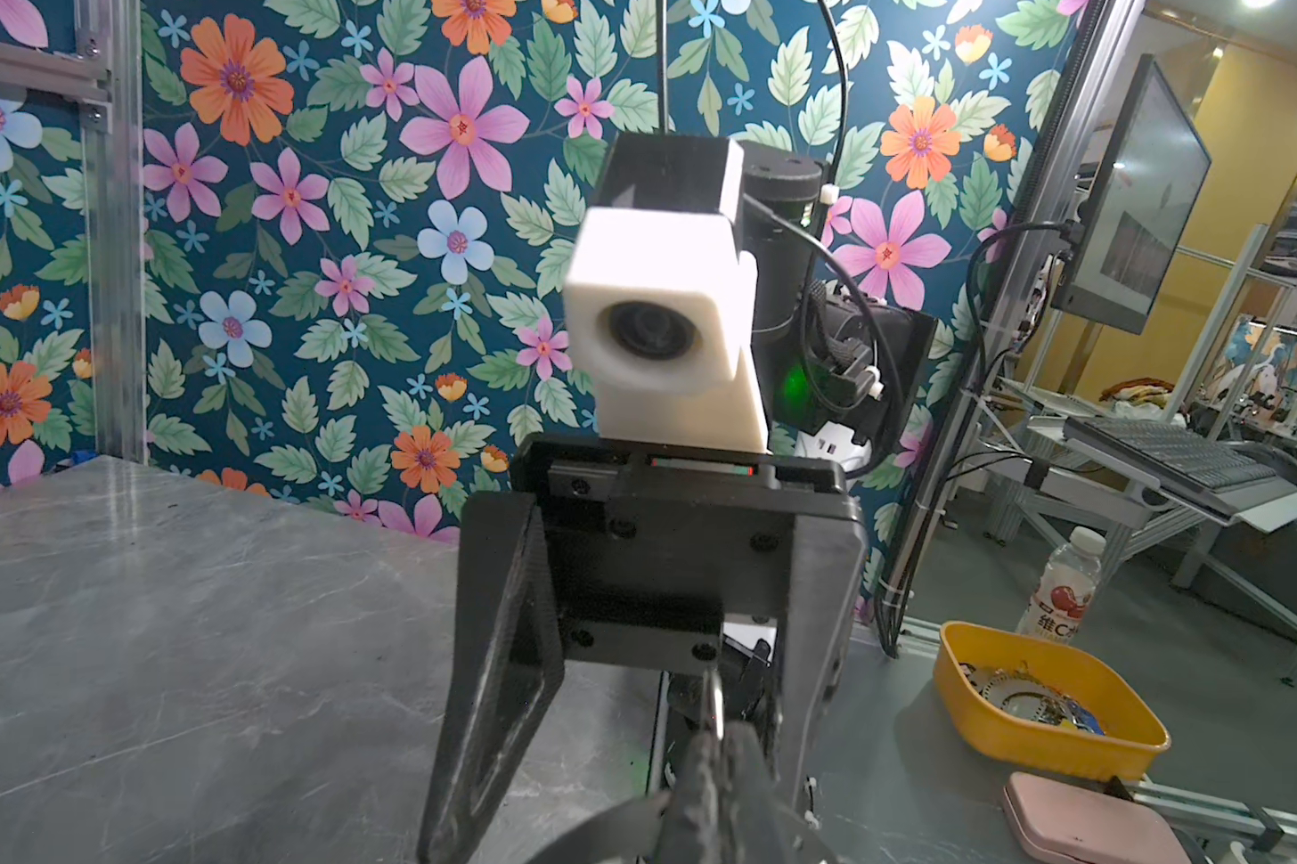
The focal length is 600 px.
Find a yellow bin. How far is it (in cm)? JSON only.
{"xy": [1060, 750], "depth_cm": 63.3}
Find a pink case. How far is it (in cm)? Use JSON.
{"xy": [1096, 835], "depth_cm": 56.2}
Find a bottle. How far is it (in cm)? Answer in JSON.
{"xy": [1055, 612], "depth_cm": 81.8}
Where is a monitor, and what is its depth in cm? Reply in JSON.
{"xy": [1155, 163], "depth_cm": 58.7}
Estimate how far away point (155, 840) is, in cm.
38.6
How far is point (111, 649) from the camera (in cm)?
49.6
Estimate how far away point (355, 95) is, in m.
0.662
